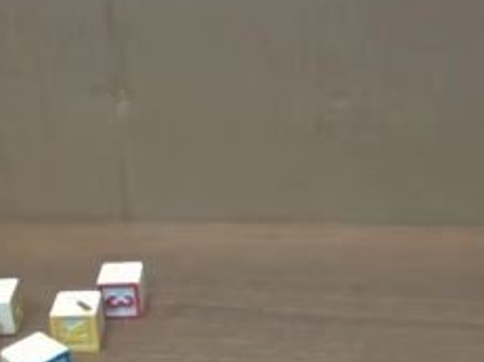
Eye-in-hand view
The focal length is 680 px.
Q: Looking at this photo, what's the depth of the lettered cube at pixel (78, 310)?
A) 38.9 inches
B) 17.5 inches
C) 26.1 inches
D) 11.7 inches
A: B
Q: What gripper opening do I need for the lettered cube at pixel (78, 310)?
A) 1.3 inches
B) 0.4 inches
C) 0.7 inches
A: A
